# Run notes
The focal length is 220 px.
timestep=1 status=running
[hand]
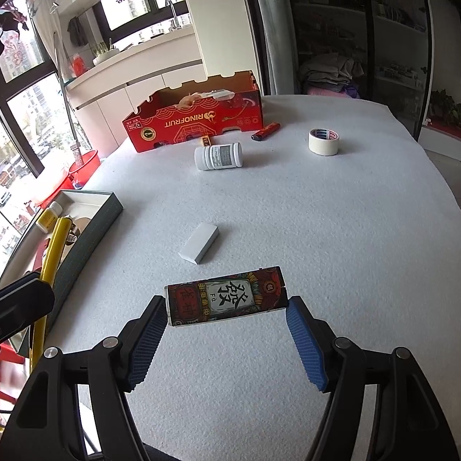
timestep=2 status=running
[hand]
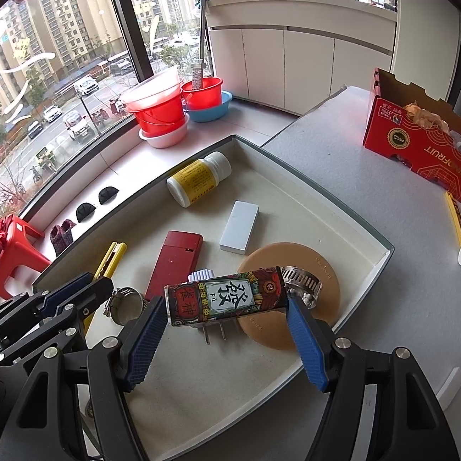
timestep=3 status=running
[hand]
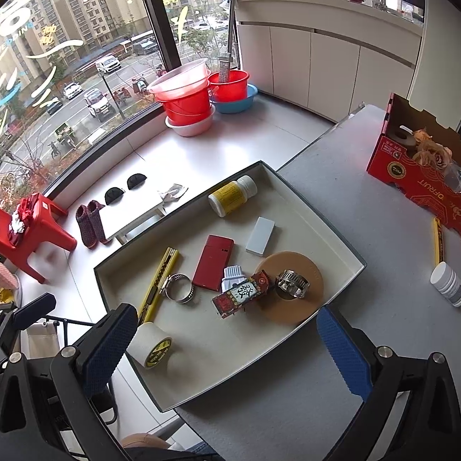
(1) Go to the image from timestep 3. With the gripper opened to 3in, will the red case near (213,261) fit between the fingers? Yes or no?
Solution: Yes
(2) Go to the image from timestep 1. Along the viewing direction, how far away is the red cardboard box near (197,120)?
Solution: 15.2in
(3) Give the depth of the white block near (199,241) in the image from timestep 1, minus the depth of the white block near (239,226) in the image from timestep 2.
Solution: 2.1in
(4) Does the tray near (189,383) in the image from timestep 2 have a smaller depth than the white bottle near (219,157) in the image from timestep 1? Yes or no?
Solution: Yes
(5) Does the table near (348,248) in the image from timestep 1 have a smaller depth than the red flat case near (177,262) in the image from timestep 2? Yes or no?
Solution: No
